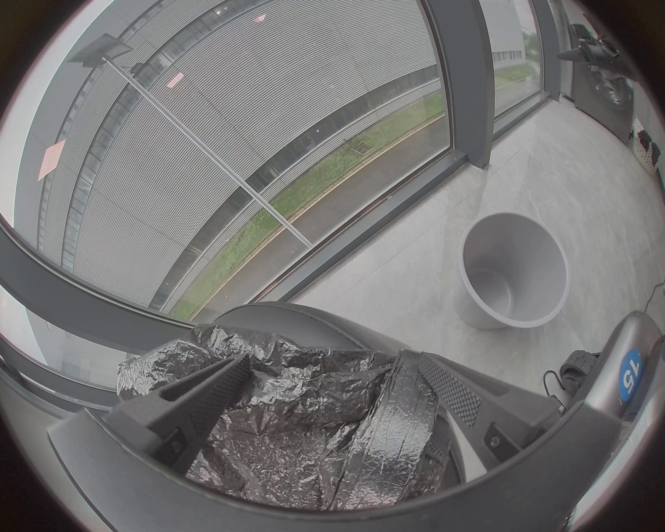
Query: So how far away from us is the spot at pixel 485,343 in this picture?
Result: I'd say 36.4 cm.
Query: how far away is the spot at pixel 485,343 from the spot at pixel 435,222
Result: Roughly 41.2 cm in a straight line.
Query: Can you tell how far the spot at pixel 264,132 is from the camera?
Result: 34.5 cm or so.
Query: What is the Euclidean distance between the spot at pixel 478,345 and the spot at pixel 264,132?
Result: Estimated: 76.7 cm.
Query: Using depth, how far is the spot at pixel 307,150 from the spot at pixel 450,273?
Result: Roughly 53.9 cm in a straight line.
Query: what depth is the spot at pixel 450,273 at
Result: I'd estimate 47.9 cm.
